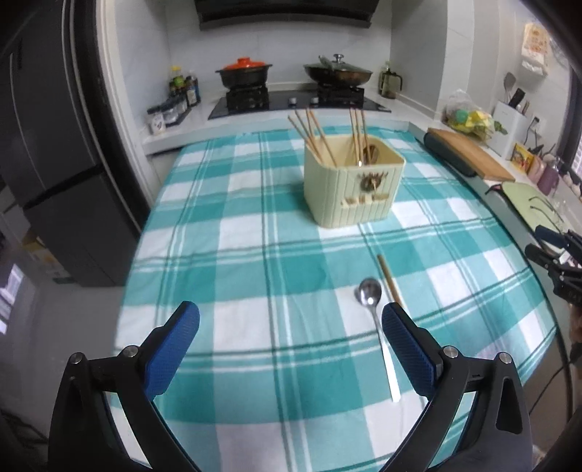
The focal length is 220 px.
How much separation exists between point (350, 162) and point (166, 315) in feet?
1.457

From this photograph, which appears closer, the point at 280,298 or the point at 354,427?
the point at 354,427

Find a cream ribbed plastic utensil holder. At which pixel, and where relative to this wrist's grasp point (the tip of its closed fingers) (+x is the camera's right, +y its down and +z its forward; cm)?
[352,182], offset (9.8, -12.5, 20.0)

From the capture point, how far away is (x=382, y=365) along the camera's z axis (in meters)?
0.237

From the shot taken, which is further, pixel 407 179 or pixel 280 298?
pixel 407 179

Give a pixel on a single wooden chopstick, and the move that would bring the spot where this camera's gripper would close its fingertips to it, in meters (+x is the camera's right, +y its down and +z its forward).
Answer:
(389, 277), offset (0.156, 0.023, 0.193)

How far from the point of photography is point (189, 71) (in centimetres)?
84.4

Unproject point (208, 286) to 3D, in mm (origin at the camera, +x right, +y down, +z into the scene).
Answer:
(-123, 70, 325)

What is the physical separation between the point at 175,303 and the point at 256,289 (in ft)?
0.427

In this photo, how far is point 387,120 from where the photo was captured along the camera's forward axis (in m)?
0.709

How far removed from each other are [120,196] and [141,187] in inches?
4.76

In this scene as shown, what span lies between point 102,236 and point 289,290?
102.7 centimetres

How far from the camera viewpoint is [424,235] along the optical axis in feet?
1.261

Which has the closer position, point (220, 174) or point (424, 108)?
point (220, 174)

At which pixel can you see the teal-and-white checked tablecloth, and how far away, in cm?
(233, 254), 36.6 cm

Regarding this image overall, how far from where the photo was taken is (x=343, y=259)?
1.159ft

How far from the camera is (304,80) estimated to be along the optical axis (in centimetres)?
103.8

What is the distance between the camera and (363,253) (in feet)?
1.180

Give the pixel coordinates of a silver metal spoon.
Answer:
[379, 327]

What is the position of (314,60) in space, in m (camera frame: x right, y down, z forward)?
(0.138, -1.000, 0.945)

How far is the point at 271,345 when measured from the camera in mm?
265
